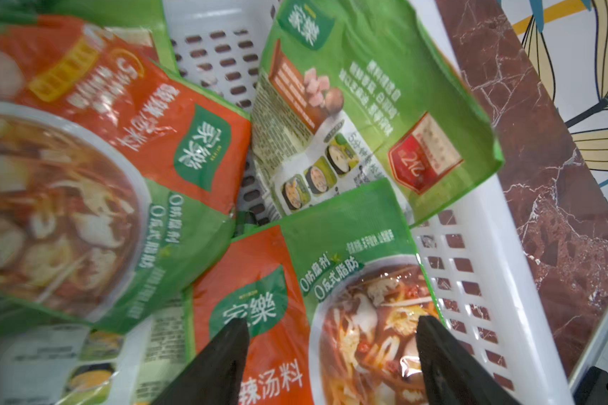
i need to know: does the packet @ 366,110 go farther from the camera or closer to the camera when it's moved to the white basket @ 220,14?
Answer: farther
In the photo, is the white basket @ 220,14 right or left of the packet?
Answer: left
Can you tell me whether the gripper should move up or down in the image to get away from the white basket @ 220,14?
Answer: down
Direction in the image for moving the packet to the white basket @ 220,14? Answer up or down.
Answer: up
